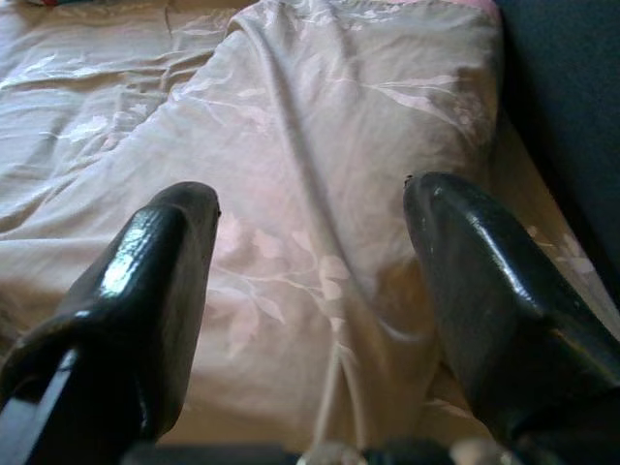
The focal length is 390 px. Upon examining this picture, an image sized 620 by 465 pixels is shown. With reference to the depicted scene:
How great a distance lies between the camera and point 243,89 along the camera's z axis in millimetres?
422

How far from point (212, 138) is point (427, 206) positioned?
0.323 m

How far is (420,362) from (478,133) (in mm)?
219

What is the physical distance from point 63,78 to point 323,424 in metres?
0.716

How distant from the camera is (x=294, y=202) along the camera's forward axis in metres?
0.295

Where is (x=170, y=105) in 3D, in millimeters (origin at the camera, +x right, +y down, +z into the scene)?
(-156, -134, 427)

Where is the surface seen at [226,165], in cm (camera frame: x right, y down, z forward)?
(-7.5, -5.4, 34.2)

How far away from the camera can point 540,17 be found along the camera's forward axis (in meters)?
0.421

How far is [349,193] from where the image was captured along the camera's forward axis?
296 millimetres

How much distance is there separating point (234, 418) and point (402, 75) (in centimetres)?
34.0

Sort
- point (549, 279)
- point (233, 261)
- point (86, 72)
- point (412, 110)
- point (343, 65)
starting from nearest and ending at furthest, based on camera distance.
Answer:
point (549, 279) → point (233, 261) → point (412, 110) → point (343, 65) → point (86, 72)

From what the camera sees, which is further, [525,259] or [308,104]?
[308,104]

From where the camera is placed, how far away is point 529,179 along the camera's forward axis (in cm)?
45.0

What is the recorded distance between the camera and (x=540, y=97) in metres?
0.437

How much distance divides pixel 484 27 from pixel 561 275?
460mm

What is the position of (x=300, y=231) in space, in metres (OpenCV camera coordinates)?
(-0.008, 0.004, 0.274)

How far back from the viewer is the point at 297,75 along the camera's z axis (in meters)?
0.420

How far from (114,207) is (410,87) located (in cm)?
29.1

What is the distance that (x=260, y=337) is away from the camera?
0.752 ft

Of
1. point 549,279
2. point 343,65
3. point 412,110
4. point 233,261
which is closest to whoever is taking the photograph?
point 549,279

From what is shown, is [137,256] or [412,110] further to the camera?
[412,110]

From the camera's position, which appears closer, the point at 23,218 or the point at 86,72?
the point at 23,218

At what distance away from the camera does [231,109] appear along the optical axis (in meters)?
0.401
